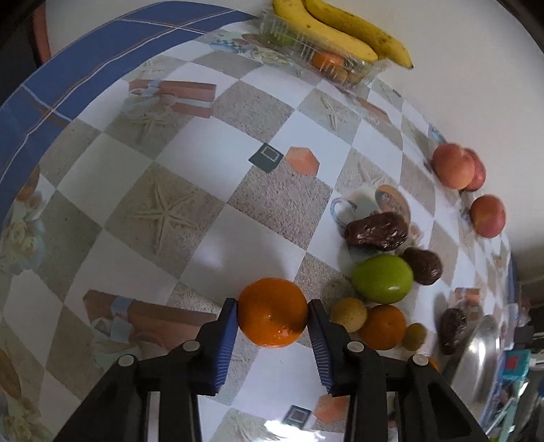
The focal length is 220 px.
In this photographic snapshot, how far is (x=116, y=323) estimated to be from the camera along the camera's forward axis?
0.103 meters

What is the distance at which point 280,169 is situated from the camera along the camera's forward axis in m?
0.174

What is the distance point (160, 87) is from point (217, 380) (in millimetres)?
234

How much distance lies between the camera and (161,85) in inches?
6.72

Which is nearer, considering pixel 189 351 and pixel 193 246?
pixel 189 351

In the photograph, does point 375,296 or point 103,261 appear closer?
point 103,261

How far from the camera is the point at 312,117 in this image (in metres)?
0.206

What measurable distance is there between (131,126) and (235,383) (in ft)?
0.691

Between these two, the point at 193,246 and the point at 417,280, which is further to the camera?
the point at 417,280

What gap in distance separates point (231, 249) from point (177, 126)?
112mm

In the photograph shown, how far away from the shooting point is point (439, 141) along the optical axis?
0.318 meters

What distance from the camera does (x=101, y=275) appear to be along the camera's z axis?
0.359ft

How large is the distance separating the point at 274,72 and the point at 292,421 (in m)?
0.337

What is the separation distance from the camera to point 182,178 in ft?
0.488

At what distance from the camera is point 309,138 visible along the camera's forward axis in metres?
0.195

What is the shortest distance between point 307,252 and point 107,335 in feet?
0.497

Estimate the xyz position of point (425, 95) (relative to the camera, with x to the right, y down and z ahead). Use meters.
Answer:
(0.283, -0.246, 0.293)

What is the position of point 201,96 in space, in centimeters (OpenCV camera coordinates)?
(-6.4, -11.7, 17.7)

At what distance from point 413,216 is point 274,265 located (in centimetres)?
16.8

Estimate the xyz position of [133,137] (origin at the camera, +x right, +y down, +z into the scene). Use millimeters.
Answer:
(-111, -71, 147)

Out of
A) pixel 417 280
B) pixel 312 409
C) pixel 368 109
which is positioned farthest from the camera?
pixel 368 109

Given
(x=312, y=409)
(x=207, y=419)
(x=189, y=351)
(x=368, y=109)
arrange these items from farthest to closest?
(x=368, y=109) → (x=312, y=409) → (x=207, y=419) → (x=189, y=351)

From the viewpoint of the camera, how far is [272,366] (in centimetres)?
12.4
